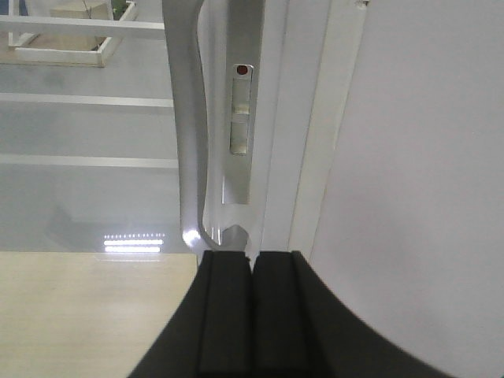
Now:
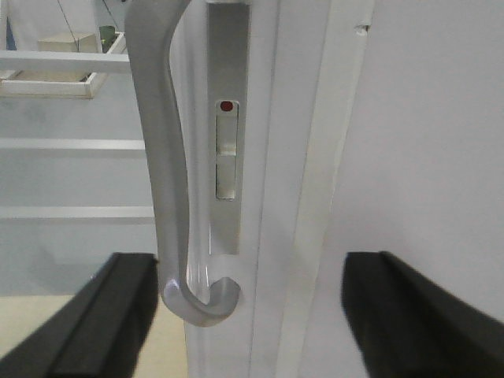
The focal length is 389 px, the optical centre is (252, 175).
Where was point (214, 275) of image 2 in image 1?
[226, 222]
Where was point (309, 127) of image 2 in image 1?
[313, 90]
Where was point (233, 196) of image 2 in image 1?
[245, 151]
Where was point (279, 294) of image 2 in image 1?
[283, 242]
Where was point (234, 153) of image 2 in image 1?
[247, 113]
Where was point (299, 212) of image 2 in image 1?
[303, 167]
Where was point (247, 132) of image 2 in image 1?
[259, 94]
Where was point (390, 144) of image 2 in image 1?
[385, 108]
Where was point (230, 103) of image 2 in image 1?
[245, 67]
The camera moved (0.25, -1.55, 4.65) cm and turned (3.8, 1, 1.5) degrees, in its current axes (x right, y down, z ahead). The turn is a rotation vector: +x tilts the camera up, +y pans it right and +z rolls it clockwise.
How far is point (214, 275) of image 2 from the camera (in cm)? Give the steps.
In image 1: (226, 222)
Lens distortion: small
Corrected for the turn = (226, 222) rotated by (-3.8, -1, -1.5) degrees = (220, 249)
Shift in y = 249 - 275 = -26 px
Pixels from centre = 249 - 175 = 74 px
Depth = (focal length * move down - pixels from centre * move ahead) / shift = (389 * (-1.55) - 74 * 4.65) / (-26) = (-602.95 - 344.1) / (-26) = -947.05 / (-26) = 36.4 cm
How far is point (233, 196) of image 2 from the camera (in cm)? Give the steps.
In image 1: (245, 151)
Lens distortion: small
Corrected for the turn = (245, 151) rotated by (-3.8, -1, -1.5) degrees = (238, 177)
Shift in y = 177 - 196 = -19 px
Pixels from centre = 177 - 175 = 2 px
Depth = (focal length * move down - pixels from centre * move ahead) / shift = (389 * (-1.55) - 2 * 4.65) / (-19) = (-602.95 - 9.3) / (-19) = -612.25 / (-19) = 32.2 cm
